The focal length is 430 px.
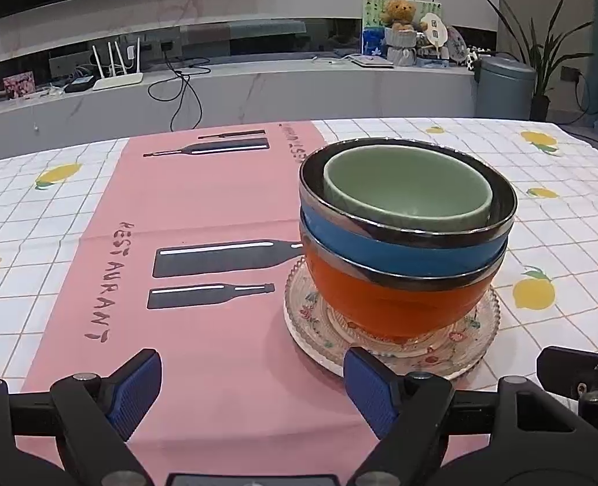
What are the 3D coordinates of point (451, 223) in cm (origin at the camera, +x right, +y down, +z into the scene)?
(7.0, -0.9, 19.0)

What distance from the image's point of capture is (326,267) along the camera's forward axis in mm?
215

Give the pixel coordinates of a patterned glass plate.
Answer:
(392, 341)

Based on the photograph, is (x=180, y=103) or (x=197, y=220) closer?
(x=197, y=220)

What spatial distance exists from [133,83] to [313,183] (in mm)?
1425

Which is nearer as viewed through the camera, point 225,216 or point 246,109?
point 225,216

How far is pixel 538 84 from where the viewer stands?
1.730 metres

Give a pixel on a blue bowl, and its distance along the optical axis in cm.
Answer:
[389, 248], 19.0 cm

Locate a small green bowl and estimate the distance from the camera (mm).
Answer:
(406,185), 247 mm

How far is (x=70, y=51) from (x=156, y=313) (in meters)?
1.650

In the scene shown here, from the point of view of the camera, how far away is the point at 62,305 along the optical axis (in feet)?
0.977

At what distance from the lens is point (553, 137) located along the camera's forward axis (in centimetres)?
66.9

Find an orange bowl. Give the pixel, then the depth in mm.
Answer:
(395, 298), 201 mm

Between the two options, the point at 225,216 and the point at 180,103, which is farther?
the point at 180,103

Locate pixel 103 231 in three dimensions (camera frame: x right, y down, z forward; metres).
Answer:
(-0.188, -0.012, 0.387)

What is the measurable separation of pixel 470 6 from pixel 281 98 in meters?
1.053

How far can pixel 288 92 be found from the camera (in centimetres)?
152.6

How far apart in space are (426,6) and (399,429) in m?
1.965

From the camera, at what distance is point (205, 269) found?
34.1cm

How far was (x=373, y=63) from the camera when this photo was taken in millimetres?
1589

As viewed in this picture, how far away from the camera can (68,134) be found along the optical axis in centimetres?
141.2
